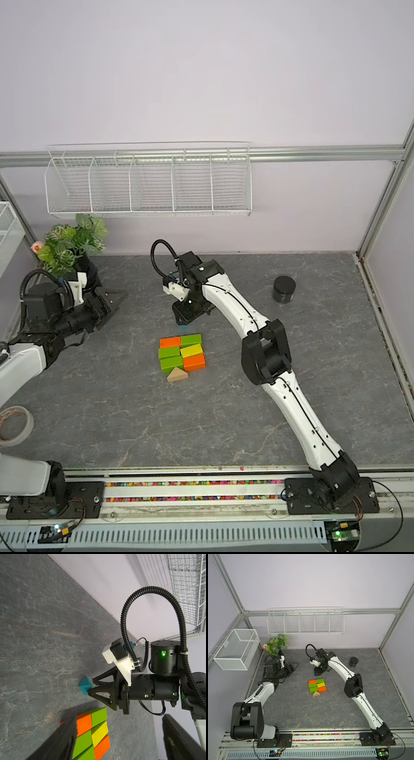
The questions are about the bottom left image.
### Compute the distance along the gripper's forward axis from the finger tips to the flat rectangle at <93, 730>.
[A] 16.5 centimeters
[B] 10.5 centimeters
[B]

### How long is a straight line from the fingertips to the teal triangle at <84, 684>?
[A] 45.0 centimeters
[B] 93.0 centimeters
[C] 10.6 centimeters
[D] 21.8 centimeters
[D]

### wrist view, how much up or down to line the jaws with the flat rectangle at <93, 730>?
[A] 18.1 centimeters down
[B] 18.1 centimeters up
[A]

### Exercise: find the lateral displacement from the fingertips to the flat rectangle at <93, 730>.
[A] 5.5 centimeters right
[B] 5.5 centimeters left
[B]

